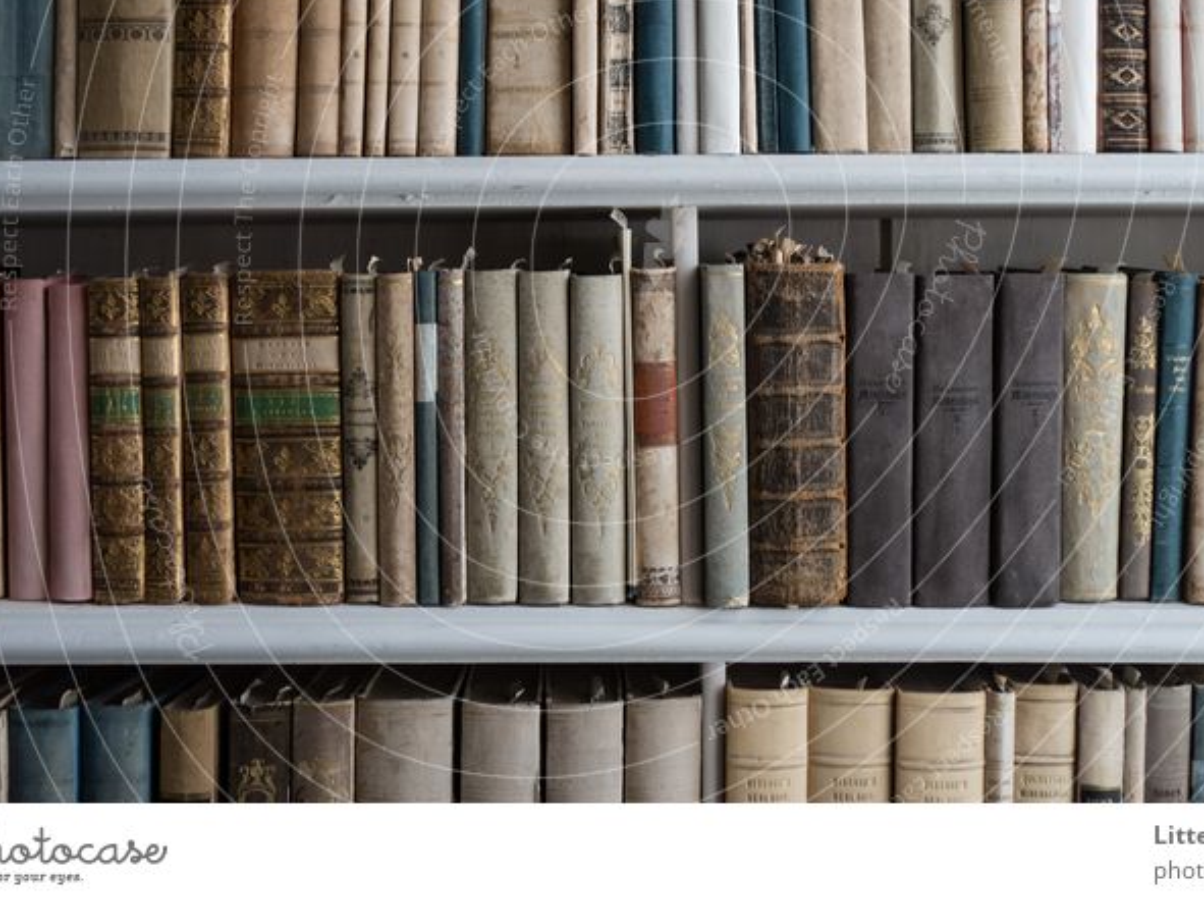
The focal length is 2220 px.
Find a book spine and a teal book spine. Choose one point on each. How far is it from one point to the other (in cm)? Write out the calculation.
Book spine: at (208, 433), depth ≈ 120.5 cm
Teal book spine: at (428, 429), depth ≈ 121.0 cm
Difference in the image plane ≈ 11.9 cm
Depth difference = 121.0 − 120.5 = 0.5 cm
Straight-line distance = √(difference in the image plane² + depth difference²) = √(11.9² + 0.5²) = 11.9 cm
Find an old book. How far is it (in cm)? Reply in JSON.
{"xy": [795, 422], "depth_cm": 120.9}
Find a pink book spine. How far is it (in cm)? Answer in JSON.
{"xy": [70, 441], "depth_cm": 120.6}
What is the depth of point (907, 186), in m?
1.207
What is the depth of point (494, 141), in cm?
120.9
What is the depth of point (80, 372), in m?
1.208
